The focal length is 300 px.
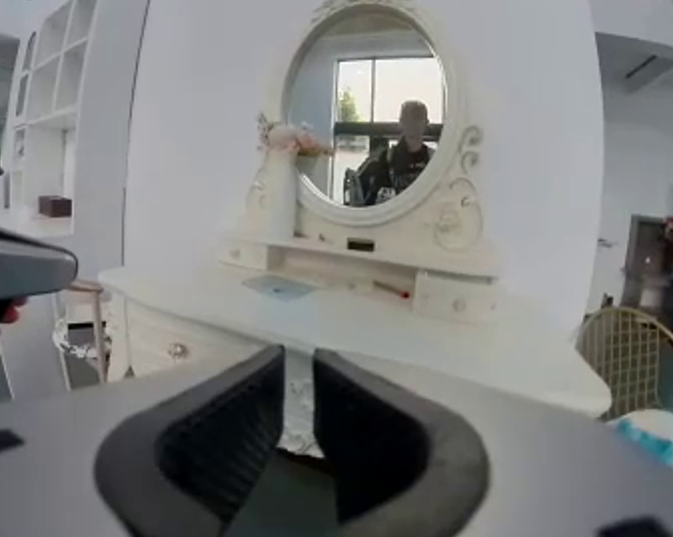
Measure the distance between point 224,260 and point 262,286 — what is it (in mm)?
201

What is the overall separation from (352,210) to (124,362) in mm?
694

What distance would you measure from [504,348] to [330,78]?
0.780 m

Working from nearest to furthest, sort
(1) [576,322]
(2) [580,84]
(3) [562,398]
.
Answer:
(3) [562,398] < (2) [580,84] < (1) [576,322]

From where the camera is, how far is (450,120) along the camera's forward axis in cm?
65.1

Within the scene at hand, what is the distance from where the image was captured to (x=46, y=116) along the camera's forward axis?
2.960ft

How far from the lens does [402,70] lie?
0.686 metres

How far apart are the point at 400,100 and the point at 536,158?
0.375m

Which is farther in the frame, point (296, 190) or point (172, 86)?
point (172, 86)

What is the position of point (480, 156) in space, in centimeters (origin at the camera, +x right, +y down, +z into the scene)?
(35.6, -26.0, 66.9)

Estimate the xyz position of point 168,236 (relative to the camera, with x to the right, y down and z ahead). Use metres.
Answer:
(-0.640, -0.105, 1.048)

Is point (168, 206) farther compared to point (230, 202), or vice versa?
point (168, 206)

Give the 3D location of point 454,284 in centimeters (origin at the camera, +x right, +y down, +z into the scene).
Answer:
(22.0, 3.4, 55.7)

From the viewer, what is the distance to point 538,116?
2.009ft

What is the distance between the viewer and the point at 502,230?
695mm

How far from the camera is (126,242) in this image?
3.814 ft

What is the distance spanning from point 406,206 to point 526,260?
32.9 cm

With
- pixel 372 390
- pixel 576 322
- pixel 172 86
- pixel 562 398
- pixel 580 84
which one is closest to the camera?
pixel 372 390

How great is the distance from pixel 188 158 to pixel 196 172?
0.068 metres

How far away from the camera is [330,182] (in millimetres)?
820

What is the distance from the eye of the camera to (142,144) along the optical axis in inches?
40.10

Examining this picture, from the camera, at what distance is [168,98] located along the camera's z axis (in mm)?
921

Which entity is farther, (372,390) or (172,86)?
(172,86)
